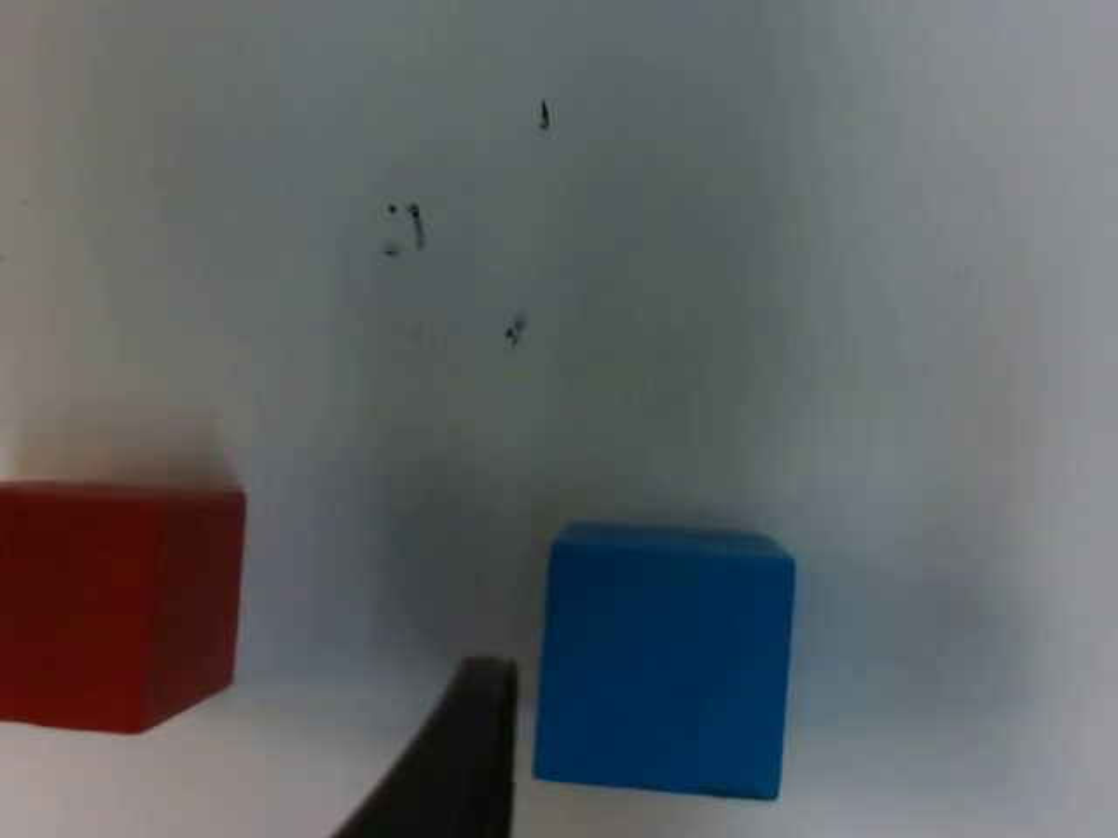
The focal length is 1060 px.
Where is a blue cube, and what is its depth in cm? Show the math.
Pixel: (669, 620)
Edge pixels: (544, 651), (788, 669)
Span in the image = √((788 - 544)² + (669 - 651)²) = 245 px
Real span ≈ 4.9 cm
Distance from the camera = focal length × real span / span in the image = 1060 × 4.9 / 245 = 21.2 cm
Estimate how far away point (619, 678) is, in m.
0.218
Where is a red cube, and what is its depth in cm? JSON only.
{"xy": [117, 576], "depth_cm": 22.7}
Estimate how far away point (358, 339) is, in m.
0.276
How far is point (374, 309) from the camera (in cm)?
27.6
